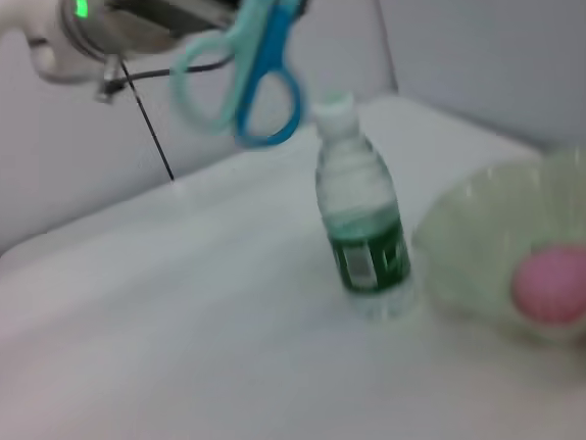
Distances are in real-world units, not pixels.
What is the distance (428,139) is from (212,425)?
0.452 m

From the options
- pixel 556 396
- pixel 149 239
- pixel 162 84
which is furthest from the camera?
pixel 162 84

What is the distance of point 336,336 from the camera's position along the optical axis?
0.498 meters

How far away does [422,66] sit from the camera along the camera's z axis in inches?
32.66

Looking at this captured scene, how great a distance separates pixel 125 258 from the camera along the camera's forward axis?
2.321ft

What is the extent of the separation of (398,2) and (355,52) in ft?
0.332

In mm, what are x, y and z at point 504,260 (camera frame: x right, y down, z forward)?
(176, 34, 512)

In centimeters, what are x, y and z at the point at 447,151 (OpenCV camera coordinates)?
(18.0, -8.0, 71.7)

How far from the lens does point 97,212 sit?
84.1 cm

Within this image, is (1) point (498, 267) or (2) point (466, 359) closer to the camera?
(2) point (466, 359)

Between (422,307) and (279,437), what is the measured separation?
15.6 centimetres

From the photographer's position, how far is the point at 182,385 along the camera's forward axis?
0.499 meters

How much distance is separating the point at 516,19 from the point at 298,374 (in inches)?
16.54

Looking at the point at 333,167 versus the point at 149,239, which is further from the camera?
the point at 149,239

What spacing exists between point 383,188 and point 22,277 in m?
0.484

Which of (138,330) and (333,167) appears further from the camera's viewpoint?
(138,330)

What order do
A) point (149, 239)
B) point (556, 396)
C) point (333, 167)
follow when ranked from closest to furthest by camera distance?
point (556, 396), point (333, 167), point (149, 239)

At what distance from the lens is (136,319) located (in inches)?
23.54

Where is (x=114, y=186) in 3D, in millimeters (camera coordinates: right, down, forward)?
(-247, -47, 867)

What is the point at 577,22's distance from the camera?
0.557 meters

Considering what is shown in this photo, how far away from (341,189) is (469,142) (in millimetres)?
327

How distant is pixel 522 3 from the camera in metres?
0.610

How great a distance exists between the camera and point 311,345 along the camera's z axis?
49.6 cm
